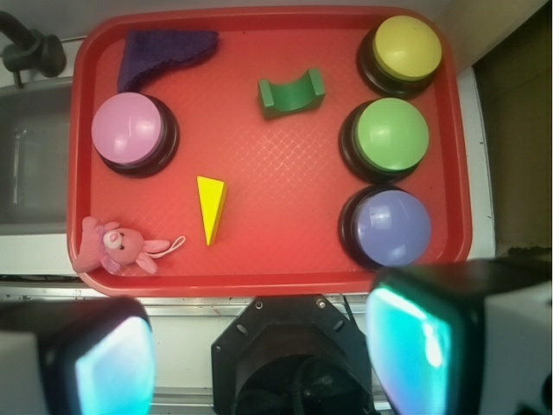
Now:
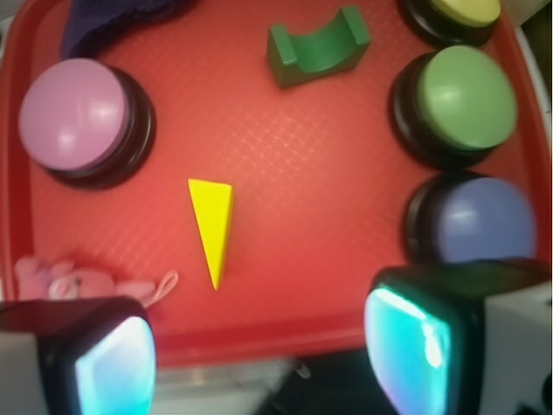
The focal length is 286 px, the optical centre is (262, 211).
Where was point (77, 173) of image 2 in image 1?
[125, 165]
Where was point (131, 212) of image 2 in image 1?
[158, 194]
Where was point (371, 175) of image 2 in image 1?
[321, 183]
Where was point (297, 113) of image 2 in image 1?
[275, 137]
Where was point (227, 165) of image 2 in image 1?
[224, 169]
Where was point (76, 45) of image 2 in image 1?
[130, 81]
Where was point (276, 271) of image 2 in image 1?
[249, 242]
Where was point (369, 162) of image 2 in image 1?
[321, 174]
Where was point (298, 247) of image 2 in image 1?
[266, 227]
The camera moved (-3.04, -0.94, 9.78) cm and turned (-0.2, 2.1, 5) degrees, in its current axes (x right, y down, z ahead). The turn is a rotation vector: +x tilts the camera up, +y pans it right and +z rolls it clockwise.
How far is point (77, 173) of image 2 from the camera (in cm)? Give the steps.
Match in image 1: (125, 165)
Lens distortion: too large to triangulate
Depth by eye ≈ 17.5 cm
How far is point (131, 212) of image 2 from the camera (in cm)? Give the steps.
Match in image 1: (158, 194)
Lens distortion: small
Without the rotation = (158, 194) rotated by (0.2, -2.1, -5) degrees = (145, 202)
Shift in x = 145 - 131 = 14 px
Pixels from centre = 145 - 262 = -117 px
Depth = (focal length · move right - pixels from centre · move ahead) / shift = (286 · (-3.04) - (-117) · 9.78) / 14 = (-869.44 - (-1144.26)) / 14 = 274.82 / 14 = 19.6 cm
